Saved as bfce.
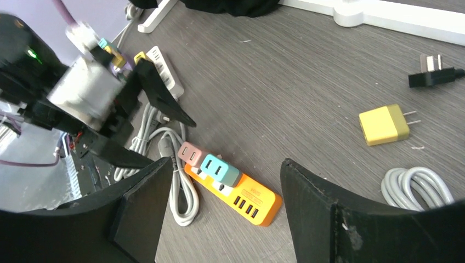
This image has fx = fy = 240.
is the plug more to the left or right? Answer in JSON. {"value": "right"}
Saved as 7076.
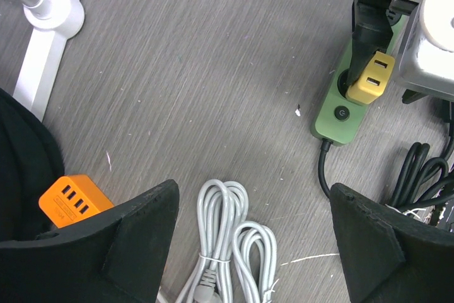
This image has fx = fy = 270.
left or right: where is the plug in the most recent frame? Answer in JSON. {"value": "right"}
